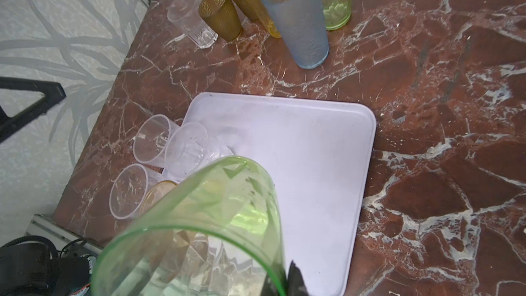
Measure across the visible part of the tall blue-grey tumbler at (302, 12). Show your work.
Actual size ~ 7.5 cm
Edge pixels: (271, 17), (322, 9)
Size in pixels = sqrt((322 - 271)**2 + (17 - 9)**2) = 52 px
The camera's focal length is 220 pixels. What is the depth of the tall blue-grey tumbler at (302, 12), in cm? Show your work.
Depth = focal length * actual size / size in pixels = 220 * 7.5 / 52 = 31.7 cm
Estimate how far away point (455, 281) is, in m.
0.247
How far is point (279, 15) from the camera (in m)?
0.306
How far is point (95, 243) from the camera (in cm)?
48.2
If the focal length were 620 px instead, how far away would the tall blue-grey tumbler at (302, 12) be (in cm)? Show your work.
Depth = focal length * actual size / size in pixels = 620 * 7.5 / 52 = 89.4 cm
